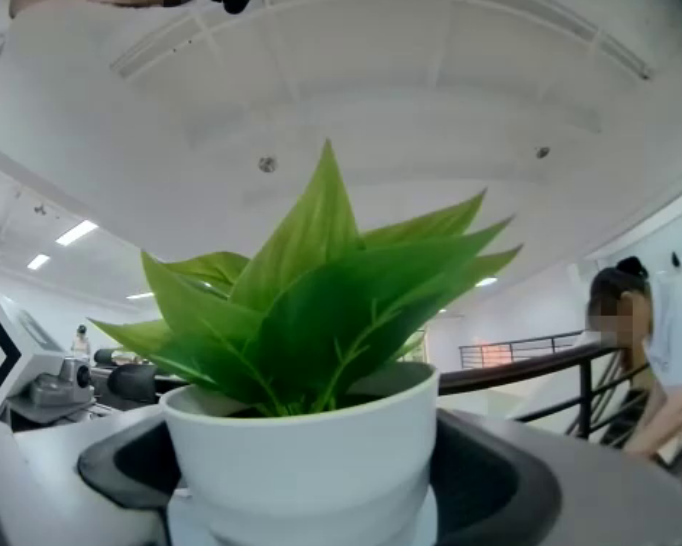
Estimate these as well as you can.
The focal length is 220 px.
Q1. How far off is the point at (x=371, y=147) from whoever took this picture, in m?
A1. Maybe 2.953 metres.

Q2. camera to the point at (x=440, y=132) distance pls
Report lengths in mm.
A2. Depth: 2753 millimetres.

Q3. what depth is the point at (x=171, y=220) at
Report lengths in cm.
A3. The depth is 206.7 centimetres.

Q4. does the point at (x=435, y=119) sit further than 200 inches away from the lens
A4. No.

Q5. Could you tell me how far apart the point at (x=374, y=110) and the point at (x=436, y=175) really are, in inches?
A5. Around 64.5 inches, point to point.

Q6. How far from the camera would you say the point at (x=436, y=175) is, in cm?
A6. I'd estimate 353.0 centimetres.

